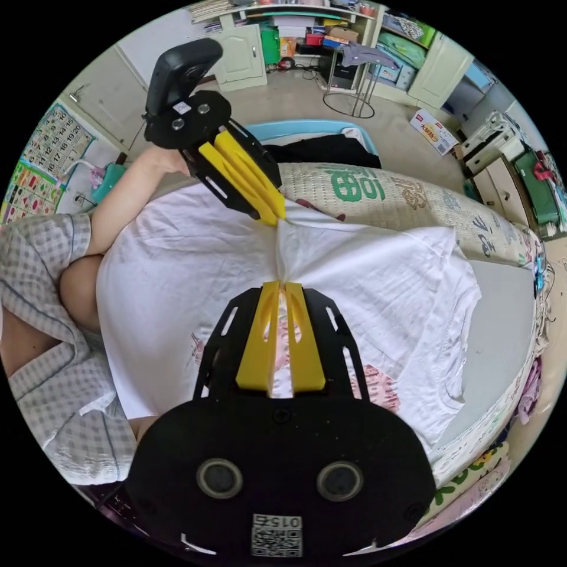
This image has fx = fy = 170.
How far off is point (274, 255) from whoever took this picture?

It's roughly 21.0 cm from the lens.

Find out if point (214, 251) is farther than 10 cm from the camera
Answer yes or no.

Yes

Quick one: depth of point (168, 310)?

20.3 cm or so.

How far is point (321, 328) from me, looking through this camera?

Point (321, 328) sits about 8.1 cm away.

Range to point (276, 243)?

About 21.3 cm from the camera.

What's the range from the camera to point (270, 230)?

Roughly 21.9 cm from the viewpoint.

